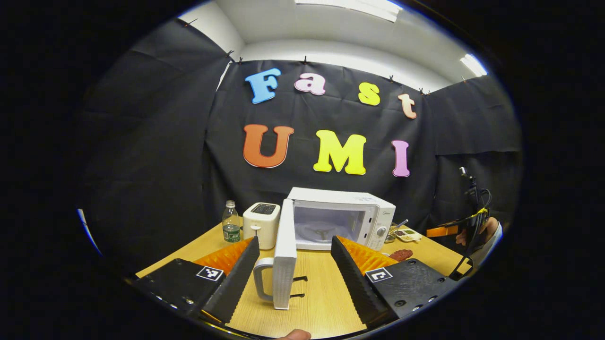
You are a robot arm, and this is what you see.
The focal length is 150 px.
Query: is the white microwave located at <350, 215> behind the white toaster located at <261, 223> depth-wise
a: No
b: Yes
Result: b
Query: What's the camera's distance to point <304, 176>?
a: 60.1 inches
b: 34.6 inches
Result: b
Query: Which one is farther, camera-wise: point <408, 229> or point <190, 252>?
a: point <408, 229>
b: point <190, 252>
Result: a
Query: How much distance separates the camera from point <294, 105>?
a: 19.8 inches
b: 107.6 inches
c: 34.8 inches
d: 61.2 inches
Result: c
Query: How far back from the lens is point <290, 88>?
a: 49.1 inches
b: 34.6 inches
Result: b
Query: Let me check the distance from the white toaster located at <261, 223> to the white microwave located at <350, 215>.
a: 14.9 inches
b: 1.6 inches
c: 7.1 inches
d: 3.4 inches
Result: a
